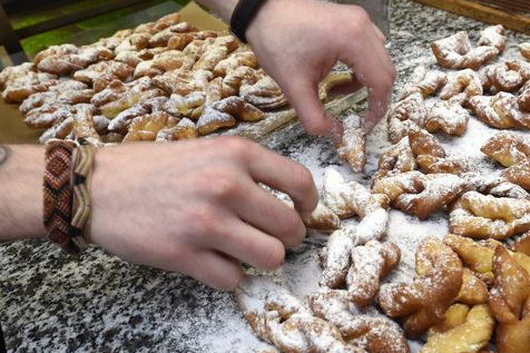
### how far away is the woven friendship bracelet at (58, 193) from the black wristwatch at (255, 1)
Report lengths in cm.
21.2 cm

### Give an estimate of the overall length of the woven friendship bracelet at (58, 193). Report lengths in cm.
6.0 cm

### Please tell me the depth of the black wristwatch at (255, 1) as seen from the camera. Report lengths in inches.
21.2 in

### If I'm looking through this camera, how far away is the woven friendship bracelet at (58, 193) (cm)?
40.9 cm

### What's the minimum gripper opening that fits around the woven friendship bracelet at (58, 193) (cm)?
1.6 cm

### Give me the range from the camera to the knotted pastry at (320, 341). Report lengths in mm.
404 mm

